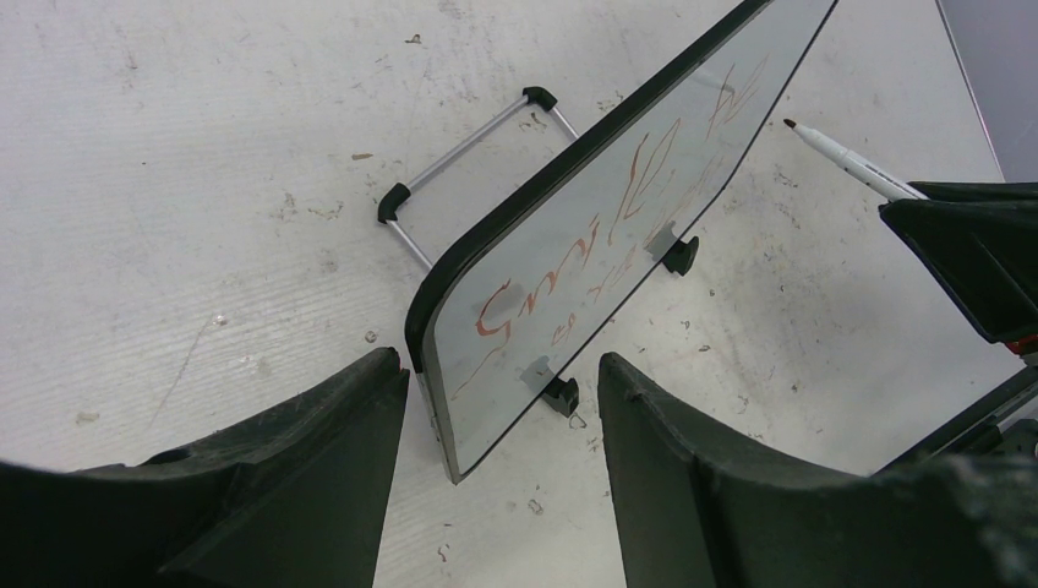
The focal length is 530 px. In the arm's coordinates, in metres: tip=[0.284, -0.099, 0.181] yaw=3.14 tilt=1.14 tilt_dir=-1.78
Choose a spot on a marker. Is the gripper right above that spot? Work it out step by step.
Marker: at (895, 190)
Spot straight below the gripper: (477, 365)
Offset right in the image ≈ 0.221 m
Offset up in the image ≈ 0.097 m
Image right, in the arm's axes = (cos(yaw), sin(yaw)) = (cos(3.14), sin(3.14)) = (-1.000, 0.002)
Image up, in the arm's axes = (-sin(yaw), cos(yaw)) = (-0.002, -1.000)
Move = offset right · image right + offset up · image up = 0.221 · (-1.000, 0.002) + 0.097 · (-0.002, -1.000) = (-0.221, -0.097) m
New position = tip + move = (0.284, -0.099) + (-0.221, -0.097) = (0.063, -0.196) m
Length of the move = √((-0.221)² + (-0.097)²) = 0.241 m
Lined up (within 0.02 m)? 0.241 ≥ 0.02, so no
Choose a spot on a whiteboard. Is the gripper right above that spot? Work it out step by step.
Whiteboard: at (528, 284)
Spot straight below the gripper: (477, 365)
Offset right in the image ≈ 0.010 m
Offset up in the image ≈ 0.024 m
Image right, in the arm's axes = (cos(yaw), sin(yaw)) = (cos(3.14), sin(3.14)) = (-1.000, 0.002)
Image up, in the arm's axes = (-sin(yaw), cos(yaw)) = (-0.002, -1.000)
Move = offset right · image right + offset up · image up = 0.010 · (-1.000, 0.002) + 0.024 · (-0.002, -1.000) = (-0.010, -0.024) m
New position = tip + move = (0.284, -0.099) + (-0.010, -0.024) = (0.274, -0.123) m
Length of the move = √((-0.010)² + (-0.024)²) = 0.026 m
Lined up (within 0.02 m)? 0.026 ≥ 0.02, so no
